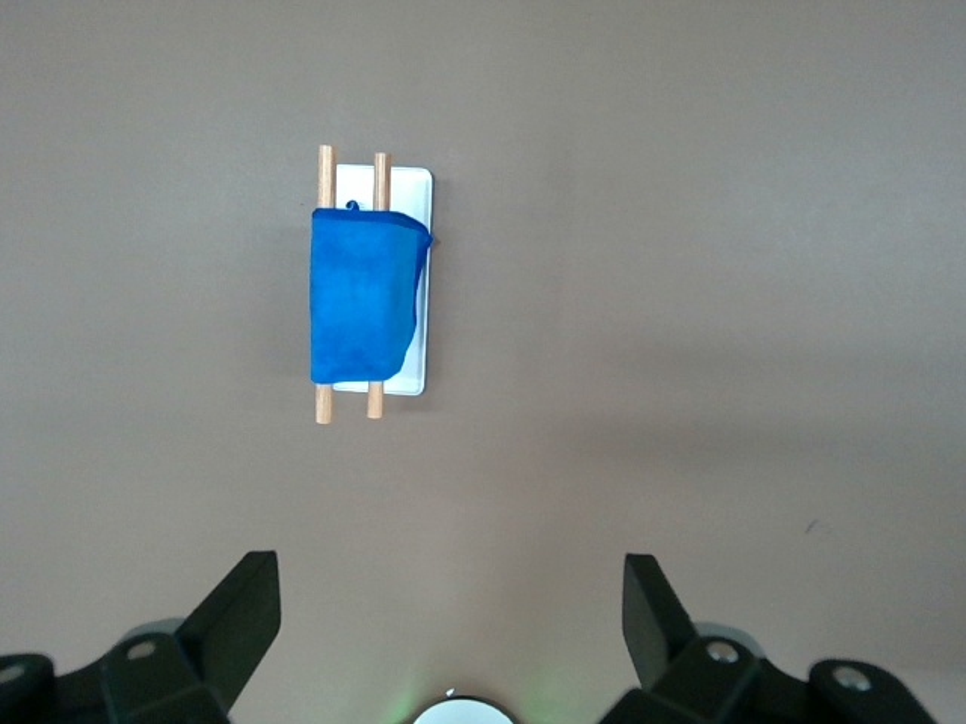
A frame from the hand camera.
What's the approach distance from the fingertips to the towel @ 359,294, in cm? Round it. Reply in plain English.
The approach depth from the fingertips to the towel @ 359,294 is about 36 cm.
In the image, to point at the towel @ 359,294, up or down for the end effector? Reply in plain English.
For pointing at the towel @ 359,294, the required shift in the wrist image is up.
Teleop check — nudging the hand 60 cm forward, would it still be short of the rods @ 326,178?
no
Need the left-right offset of the towel @ 359,294 wrt the fingertips. Use cm. Round it. Reply in plain English.
To be in line with the towel @ 359,294, the fingertips should slide 10 cm left.
Is the rods @ 326,178 to the gripper's left or to its right? Reply in plain English.
The rods @ 326,178 lies to the gripper's left.
Which way, up or down in its own camera frame, should the end effector shift to point directly at the rods @ 326,178? Reply in plain English.
Judging by the wrist camera, the tool tip reaches alignment with the rods @ 326,178 by moving up.
